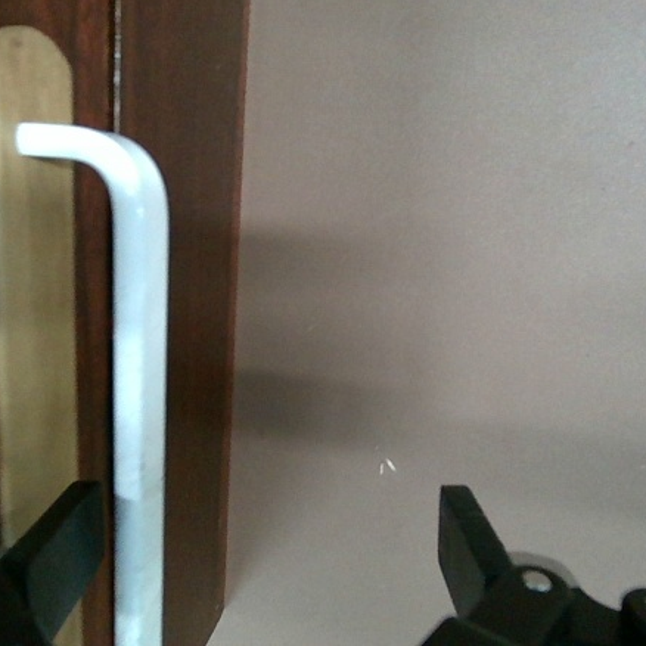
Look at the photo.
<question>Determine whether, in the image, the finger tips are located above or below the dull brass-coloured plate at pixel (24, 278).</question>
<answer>below</answer>
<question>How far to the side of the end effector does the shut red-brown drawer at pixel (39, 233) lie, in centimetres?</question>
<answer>left 5.6 cm</answer>
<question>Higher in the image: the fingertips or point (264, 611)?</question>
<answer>the fingertips</answer>
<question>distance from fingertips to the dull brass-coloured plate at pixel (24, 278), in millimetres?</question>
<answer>approximately 93 mm</answer>
